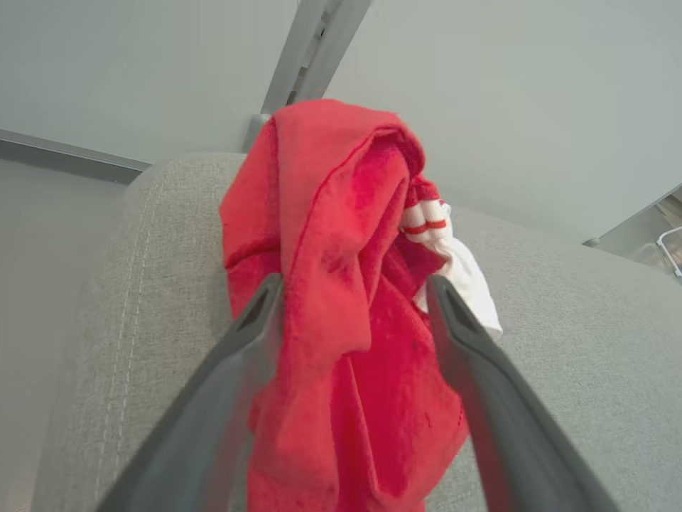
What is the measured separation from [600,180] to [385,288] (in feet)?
2.984

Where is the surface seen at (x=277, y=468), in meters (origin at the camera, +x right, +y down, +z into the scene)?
(-0.021, 0.070, 0.113)

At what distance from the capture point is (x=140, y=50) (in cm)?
44.7

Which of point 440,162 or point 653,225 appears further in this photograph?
point 653,225

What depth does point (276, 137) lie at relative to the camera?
0.151 meters

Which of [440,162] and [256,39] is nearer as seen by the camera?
[256,39]

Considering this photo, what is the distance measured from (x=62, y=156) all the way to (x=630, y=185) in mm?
1235

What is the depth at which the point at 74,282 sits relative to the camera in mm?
497

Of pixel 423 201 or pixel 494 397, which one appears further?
pixel 423 201

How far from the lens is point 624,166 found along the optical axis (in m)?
0.785

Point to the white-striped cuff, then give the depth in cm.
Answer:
[425, 215], 15.1 cm

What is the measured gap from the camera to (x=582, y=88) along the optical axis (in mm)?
600

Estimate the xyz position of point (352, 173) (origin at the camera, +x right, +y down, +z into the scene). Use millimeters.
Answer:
(3, -25, 106)

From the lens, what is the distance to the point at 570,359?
327 mm

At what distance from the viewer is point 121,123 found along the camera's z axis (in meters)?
0.522

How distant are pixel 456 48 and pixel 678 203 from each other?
166.77 inches

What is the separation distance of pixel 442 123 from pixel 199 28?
408 mm

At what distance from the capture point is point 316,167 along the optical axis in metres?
0.107
